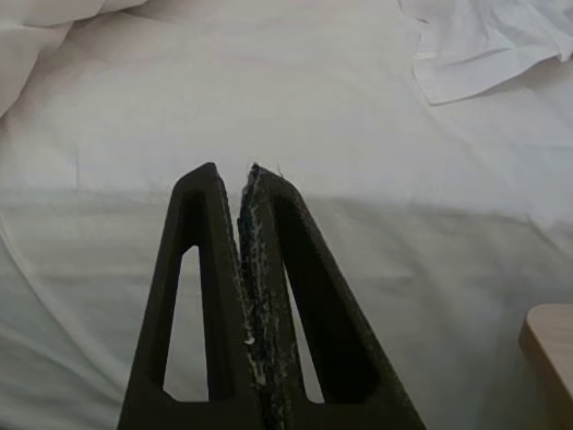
**Question:** Determine whether point 290,129 is positioned at a distance of less than 20 centimetres from the camera. True or false?
**Answer:** False

**Question:** Check whether the distance from the camera to point 107,0 exceeds 30 centimetres. True or false?
**Answer:** True

**Question:** What's the camera's distance to point 416,261? Answer in centimeters.
**Answer:** Approximately 47.9 centimetres

**Question:** Where along the depth axis is point 570,172, counting from the camera? Answer in centimeters.
**Answer:** Approximately 49.2 centimetres

**Question:** please estimate depth for point 457,253
Answer in centimeters.
**Answer:** Approximately 47.9 centimetres

**Question:** What's the range from the camera to point 23,349? Answer in centimeters.
**Answer:** Approximately 47.7 centimetres

